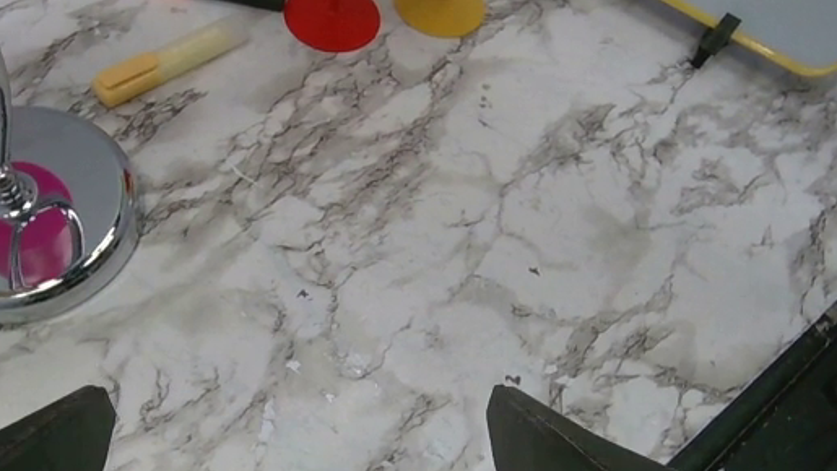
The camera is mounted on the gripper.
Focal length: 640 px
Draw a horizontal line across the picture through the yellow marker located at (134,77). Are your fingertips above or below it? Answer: below
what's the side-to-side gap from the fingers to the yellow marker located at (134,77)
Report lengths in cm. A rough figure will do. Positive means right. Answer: -12
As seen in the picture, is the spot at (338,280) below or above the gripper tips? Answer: above
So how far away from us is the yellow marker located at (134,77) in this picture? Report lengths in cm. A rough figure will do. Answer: 43
